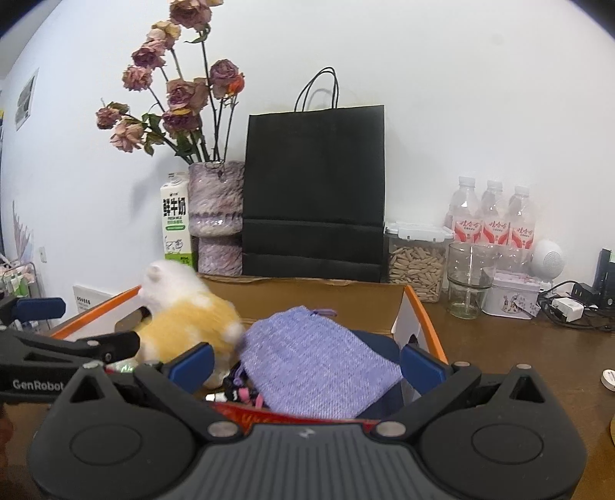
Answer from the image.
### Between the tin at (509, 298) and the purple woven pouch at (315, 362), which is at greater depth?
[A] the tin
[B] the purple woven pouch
A

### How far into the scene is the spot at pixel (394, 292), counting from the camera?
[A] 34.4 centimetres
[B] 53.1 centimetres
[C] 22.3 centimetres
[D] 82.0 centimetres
A

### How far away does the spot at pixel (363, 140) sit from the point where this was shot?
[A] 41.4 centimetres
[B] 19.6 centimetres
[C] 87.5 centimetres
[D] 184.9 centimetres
A

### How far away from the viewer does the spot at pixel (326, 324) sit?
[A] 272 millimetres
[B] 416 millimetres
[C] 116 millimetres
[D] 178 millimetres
A

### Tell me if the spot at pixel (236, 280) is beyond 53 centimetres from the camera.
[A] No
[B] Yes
A

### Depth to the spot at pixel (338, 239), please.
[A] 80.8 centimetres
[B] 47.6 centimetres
B

